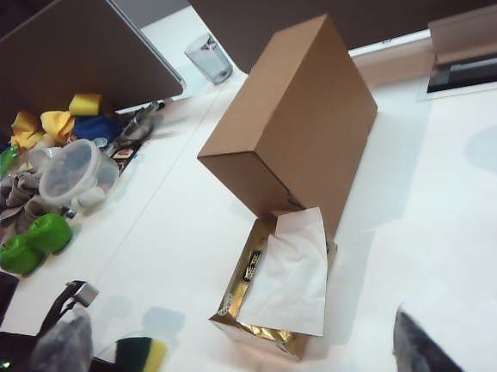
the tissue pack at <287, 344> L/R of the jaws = Right
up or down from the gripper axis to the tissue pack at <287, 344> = Down
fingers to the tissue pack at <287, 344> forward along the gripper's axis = 17.2 cm
